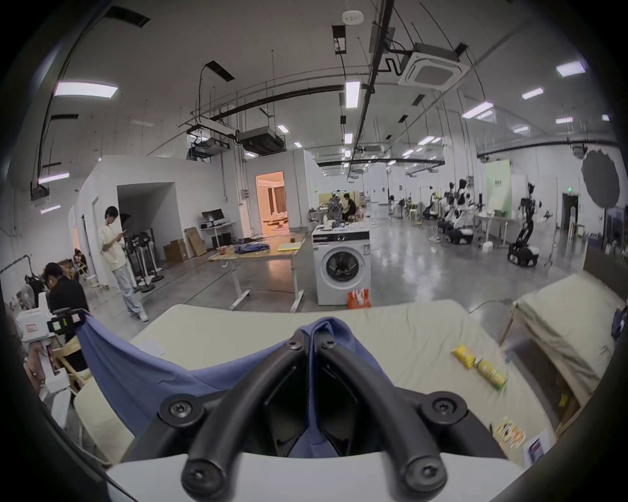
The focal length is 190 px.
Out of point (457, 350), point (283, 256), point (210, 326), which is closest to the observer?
point (457, 350)

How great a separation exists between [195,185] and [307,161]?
4.122 meters

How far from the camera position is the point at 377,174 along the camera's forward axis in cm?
707.6

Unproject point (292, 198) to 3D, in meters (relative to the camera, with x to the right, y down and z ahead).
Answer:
(-0.797, -1.968, 6.663)

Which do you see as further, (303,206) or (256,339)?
(303,206)

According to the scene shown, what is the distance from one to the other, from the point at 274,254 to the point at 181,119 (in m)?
7.433

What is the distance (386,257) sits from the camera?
3562 mm

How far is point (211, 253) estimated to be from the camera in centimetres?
507.6

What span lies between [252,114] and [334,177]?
4.480 metres

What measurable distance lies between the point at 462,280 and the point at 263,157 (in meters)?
7.093

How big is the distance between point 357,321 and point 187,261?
5271 mm

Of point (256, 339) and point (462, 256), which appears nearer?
point (256, 339)

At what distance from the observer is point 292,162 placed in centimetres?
631.4

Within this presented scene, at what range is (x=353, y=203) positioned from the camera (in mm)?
6576

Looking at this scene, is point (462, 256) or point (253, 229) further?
point (253, 229)

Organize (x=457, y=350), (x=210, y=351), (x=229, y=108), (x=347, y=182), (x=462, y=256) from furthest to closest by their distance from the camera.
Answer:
(x=347, y=182) > (x=229, y=108) > (x=462, y=256) > (x=210, y=351) > (x=457, y=350)

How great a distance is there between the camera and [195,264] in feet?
13.906

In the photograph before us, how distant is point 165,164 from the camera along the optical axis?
12.383 feet

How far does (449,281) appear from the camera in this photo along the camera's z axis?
2.237 metres

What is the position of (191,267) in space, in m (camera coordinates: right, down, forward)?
(-3.089, 0.403, 3.997)

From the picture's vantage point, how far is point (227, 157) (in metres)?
5.751

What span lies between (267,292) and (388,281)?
5.774 feet

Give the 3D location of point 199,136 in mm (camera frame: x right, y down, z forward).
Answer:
(-3609, -3619, 4365)
